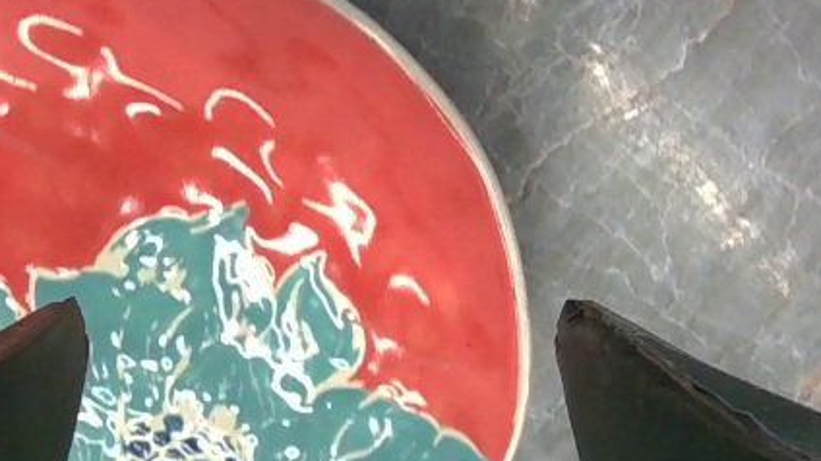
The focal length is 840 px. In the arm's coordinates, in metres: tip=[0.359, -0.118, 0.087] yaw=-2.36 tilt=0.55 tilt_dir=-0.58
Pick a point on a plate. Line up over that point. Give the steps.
Plate: at (78, 111)
Spot straight below the gripper: (356, 205)
Error right in the picture ≈ -0.071 m
Error up in the picture ≈ 0.022 m
Picture right, in the arm's axes = (cos(yaw), sin(yaw)) = (cos(-2.36), sin(-2.36)) = (-0.710, -0.704)
Picture up, in the arm's axes = (-sin(yaw), cos(yaw)) = (0.704, -0.710)
Move = error right × picture right + error up × picture up = -0.071 × (-0.710, -0.704) + 0.022 × (0.704, -0.710) = (0.066, 0.034) m
New position = tip + move = (0.359, -0.118) + (0.066, 0.034) = (0.425, -0.084) m
Length of the move = √(0.066² + 0.034²) = 0.074 m
Lined up before the move (within 0.02 m)? 0.074 ≥ 0.02, so no
